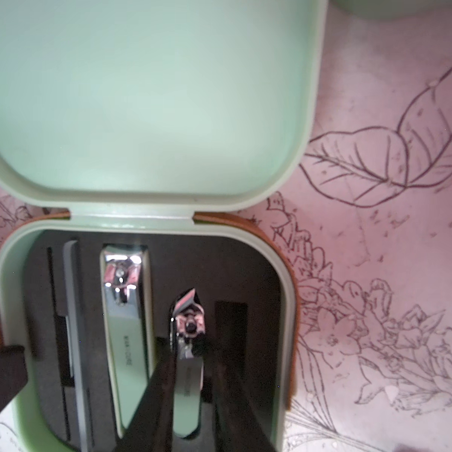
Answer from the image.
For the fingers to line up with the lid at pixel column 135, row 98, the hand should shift two centimetres to the left.
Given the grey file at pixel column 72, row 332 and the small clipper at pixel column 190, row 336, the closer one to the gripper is the small clipper.
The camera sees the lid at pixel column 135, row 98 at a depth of eight centimetres.
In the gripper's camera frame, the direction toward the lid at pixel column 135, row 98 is up.
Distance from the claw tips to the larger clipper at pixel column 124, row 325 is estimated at three centimetres.
